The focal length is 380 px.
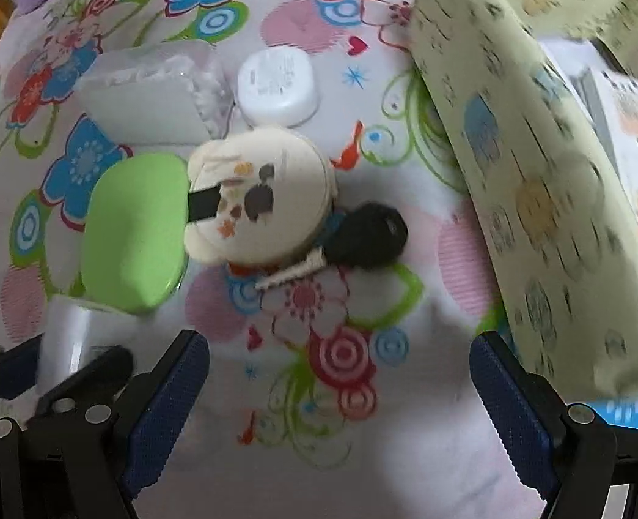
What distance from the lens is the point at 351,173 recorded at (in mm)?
186

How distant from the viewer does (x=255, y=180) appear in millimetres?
183

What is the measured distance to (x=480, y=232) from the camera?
170 mm

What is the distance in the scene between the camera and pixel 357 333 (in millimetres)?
167

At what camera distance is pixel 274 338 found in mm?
171

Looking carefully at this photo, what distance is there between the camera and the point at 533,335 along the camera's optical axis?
0.407 ft

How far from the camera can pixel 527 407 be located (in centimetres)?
7.3

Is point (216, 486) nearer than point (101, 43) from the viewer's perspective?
Yes

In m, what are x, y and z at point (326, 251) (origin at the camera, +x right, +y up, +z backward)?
(0.004, 0.004, -0.175)

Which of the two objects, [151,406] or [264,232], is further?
[264,232]

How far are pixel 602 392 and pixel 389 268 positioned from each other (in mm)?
109

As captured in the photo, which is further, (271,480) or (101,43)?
(101,43)

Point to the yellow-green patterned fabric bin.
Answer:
[616, 158]

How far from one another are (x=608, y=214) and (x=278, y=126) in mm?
161

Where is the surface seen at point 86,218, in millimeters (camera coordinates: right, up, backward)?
(-142, 22, -198)

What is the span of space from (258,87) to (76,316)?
144 mm

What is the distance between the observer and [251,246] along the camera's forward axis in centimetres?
17.5

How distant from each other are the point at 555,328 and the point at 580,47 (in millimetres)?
202
